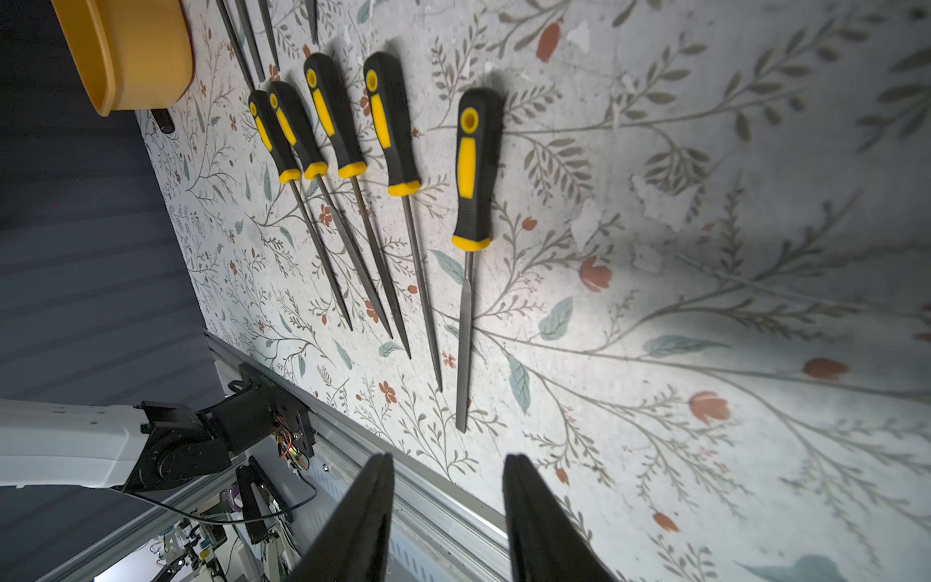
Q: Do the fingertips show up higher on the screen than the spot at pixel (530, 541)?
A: yes
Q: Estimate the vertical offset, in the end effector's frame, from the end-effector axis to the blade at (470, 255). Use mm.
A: 30 millimetres up
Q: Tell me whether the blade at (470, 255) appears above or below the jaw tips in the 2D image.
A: above
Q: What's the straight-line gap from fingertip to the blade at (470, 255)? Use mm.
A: 89 millimetres
